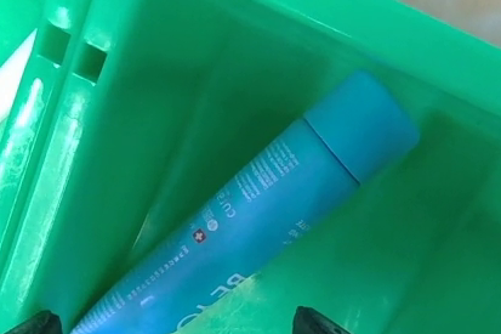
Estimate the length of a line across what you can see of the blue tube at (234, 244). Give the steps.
Physical span ≈ 2.7 cm
Edges: (203, 206), (255, 271)
Apparent span = √((255 - 203)² + (271 - 206)²) = 83 px
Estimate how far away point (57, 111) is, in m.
0.140
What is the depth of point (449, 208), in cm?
17.0
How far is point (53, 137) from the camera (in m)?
0.142
